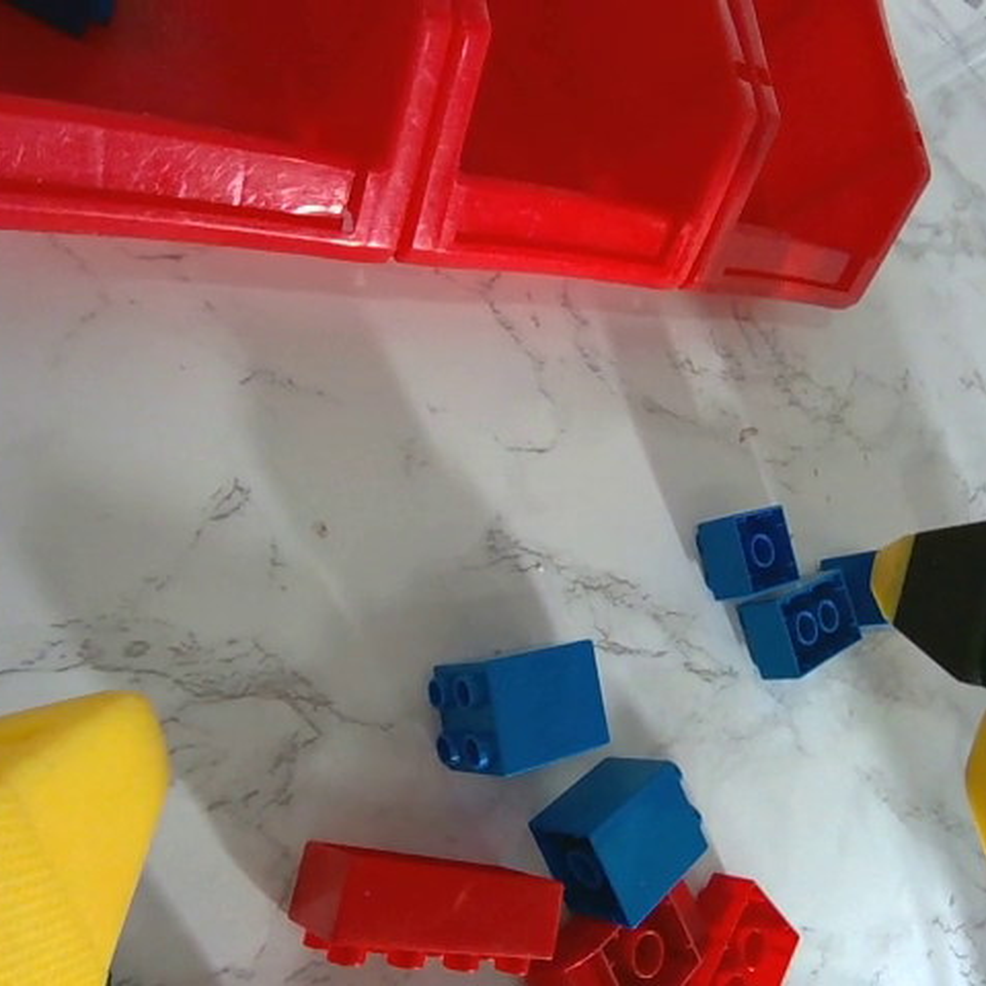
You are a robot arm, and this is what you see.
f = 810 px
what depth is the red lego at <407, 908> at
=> ~19.2 centimeters
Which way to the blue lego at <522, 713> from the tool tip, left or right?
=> left
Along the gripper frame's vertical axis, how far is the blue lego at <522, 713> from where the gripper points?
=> 9.1 centimeters down
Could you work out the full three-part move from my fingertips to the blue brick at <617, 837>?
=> 1.5 centimeters right; 13.1 centimeters down; 8.5 centimeters forward
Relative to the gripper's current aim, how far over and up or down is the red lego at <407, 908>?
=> 3.8 centimeters left; 11.0 centimeters down
